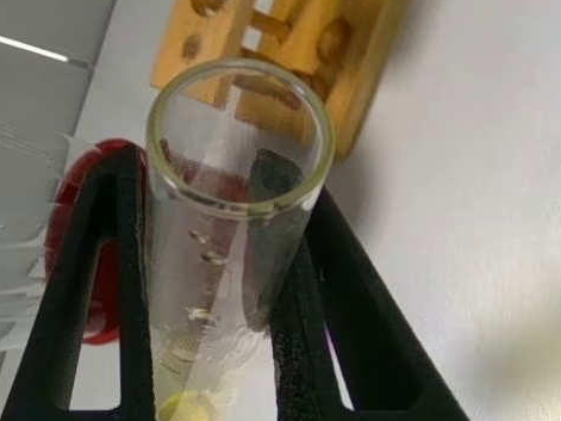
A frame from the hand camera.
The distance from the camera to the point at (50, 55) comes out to 46 centimetres.
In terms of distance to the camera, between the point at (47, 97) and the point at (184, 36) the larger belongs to the point at (47, 97).
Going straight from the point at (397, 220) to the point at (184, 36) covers 11 centimetres.
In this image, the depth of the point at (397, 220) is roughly 32 centimetres.
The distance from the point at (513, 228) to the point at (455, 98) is 5 centimetres.
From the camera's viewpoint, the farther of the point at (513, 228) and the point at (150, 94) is the point at (150, 94).
